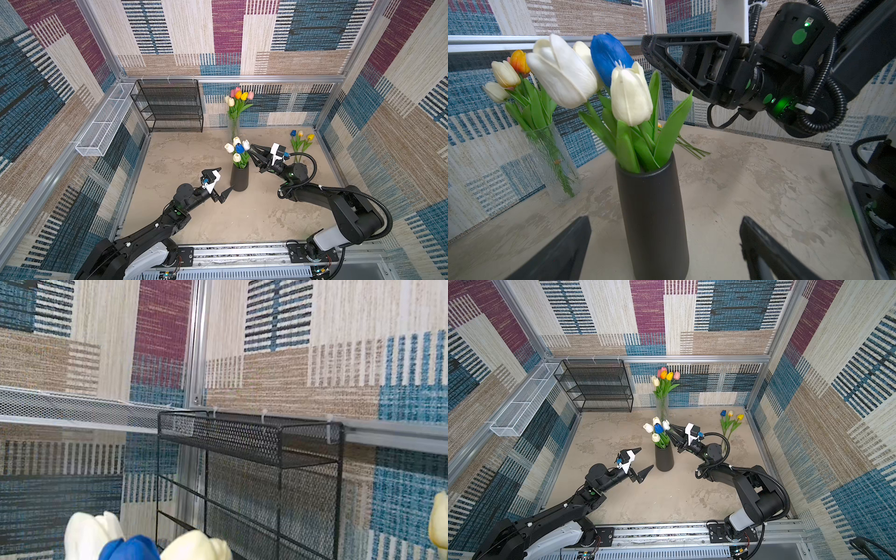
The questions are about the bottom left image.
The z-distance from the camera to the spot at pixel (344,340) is 23.7 in.
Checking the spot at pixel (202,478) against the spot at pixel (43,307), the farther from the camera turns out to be the spot at pixel (202,478).
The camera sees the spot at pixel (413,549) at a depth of 20.7 in.
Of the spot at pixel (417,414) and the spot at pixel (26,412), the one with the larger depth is the spot at pixel (26,412).
